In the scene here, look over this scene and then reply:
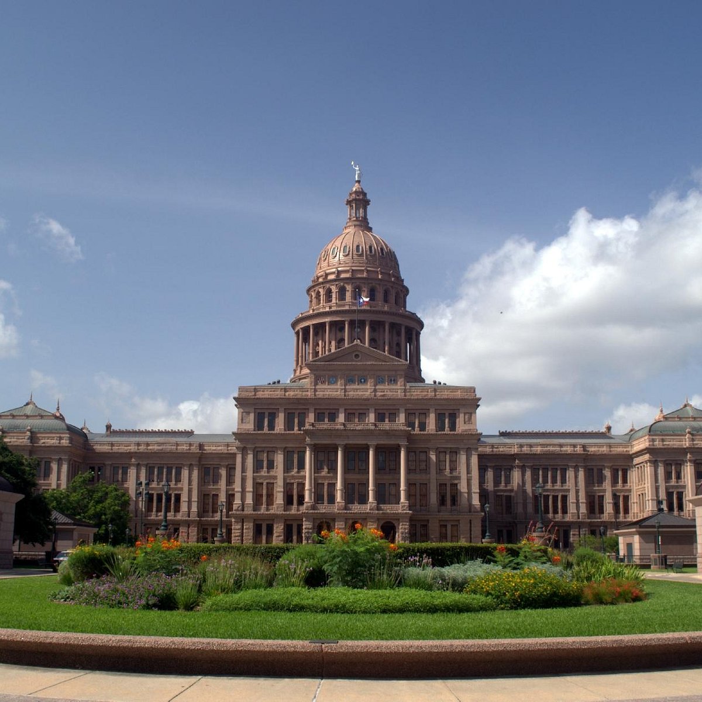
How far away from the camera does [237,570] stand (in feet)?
87.4

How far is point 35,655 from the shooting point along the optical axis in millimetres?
15133

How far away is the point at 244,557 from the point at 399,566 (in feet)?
17.2

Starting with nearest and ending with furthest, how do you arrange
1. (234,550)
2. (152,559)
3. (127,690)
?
1. (127,690)
2. (152,559)
3. (234,550)

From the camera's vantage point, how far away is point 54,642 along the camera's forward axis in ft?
48.8

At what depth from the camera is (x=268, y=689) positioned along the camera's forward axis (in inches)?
540

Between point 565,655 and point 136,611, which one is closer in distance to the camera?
point 565,655

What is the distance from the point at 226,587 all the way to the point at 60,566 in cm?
907

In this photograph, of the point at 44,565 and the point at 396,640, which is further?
the point at 44,565

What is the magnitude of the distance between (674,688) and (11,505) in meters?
40.9

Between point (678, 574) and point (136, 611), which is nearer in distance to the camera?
point (136, 611)

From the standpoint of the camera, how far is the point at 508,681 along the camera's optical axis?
1437 cm

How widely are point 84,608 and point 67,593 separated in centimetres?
365

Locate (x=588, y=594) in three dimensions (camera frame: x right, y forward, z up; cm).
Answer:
(674, 2459, -690)

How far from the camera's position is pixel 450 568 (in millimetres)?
29297

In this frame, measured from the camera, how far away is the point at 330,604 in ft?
70.5

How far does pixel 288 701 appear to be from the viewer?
12922 mm

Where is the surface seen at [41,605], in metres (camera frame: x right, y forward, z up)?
(-8.26, 23.12, -6.79)

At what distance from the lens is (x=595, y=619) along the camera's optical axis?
19.5 m

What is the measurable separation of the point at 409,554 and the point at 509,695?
2122 cm

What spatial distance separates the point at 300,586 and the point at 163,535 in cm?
2133

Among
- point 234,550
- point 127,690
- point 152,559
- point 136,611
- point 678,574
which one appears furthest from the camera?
point 678,574

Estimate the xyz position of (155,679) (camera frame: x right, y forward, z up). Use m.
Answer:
(-3.22, 14.23, -5.40)
